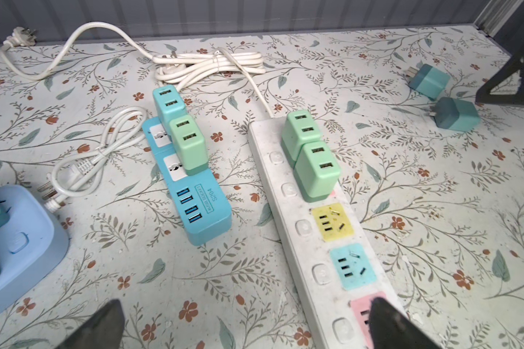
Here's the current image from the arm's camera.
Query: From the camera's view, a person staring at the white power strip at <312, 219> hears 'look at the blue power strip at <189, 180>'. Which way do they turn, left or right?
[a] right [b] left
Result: b
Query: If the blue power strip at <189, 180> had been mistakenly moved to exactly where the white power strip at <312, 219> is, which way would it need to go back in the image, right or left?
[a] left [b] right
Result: a
